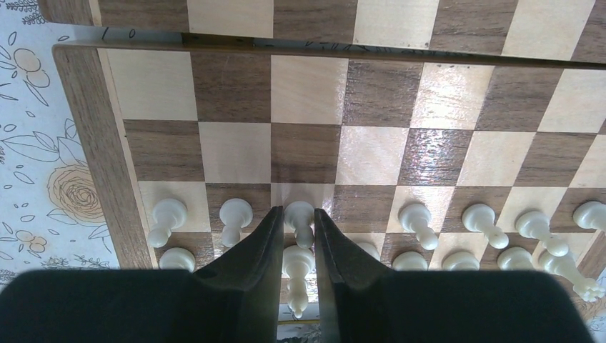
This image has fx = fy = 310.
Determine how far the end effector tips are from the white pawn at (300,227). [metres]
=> 0.007 m
